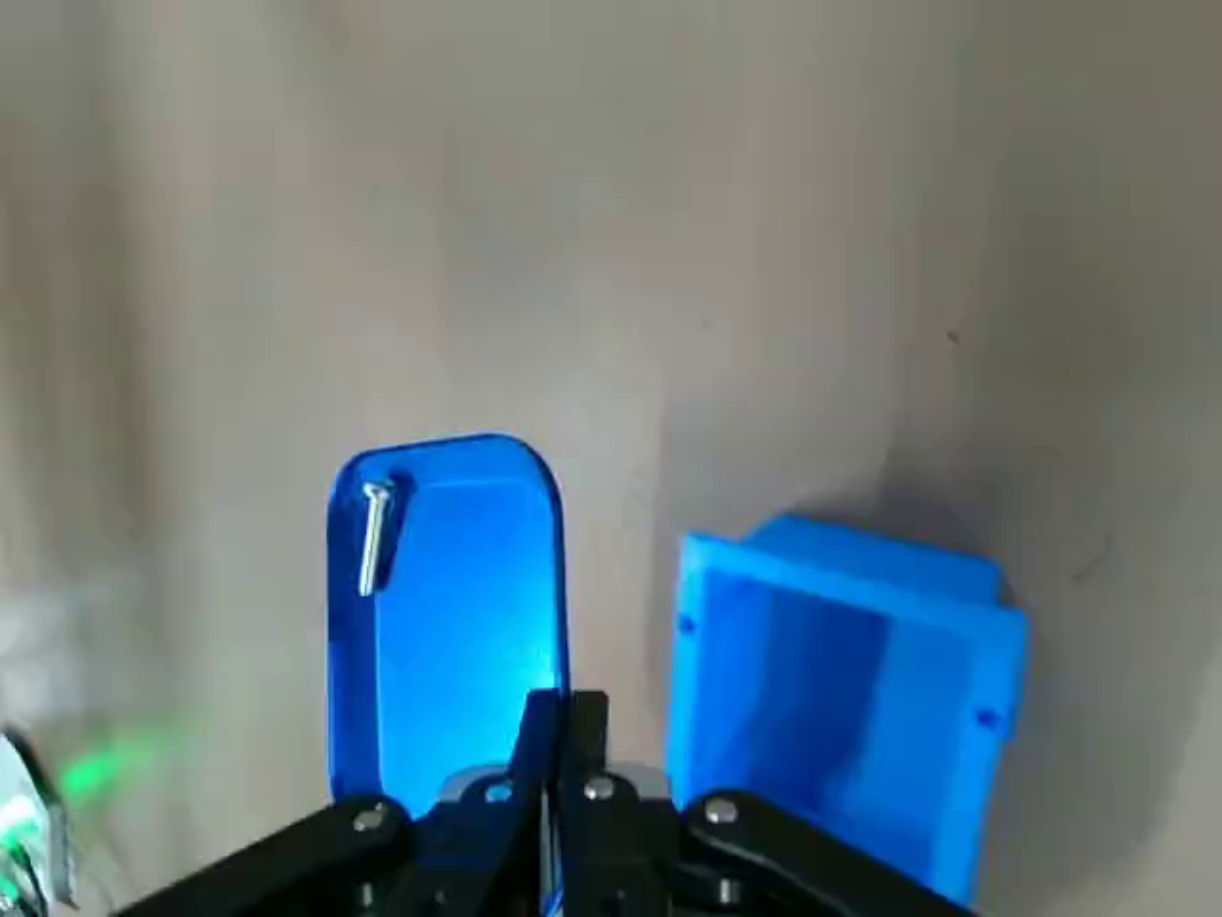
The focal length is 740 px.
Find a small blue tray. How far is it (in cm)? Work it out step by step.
Position in the image: (434, 658)
Edges: (327, 628), (564, 624)
Apparent size = √((564 − 327)² + (628 − 624)²) = 237 px
Physical size ≈ 5.9 cm
Distance = focal length × physical size ÷ apparent size = 740 × 5.9 ÷ 237 = 18.4 cm
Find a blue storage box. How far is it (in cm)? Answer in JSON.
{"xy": [846, 679], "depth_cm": 32.5}
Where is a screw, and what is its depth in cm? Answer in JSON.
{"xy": [375, 491], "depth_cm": 17.6}
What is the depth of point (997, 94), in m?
0.252
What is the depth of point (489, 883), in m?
0.083
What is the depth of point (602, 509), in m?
0.377
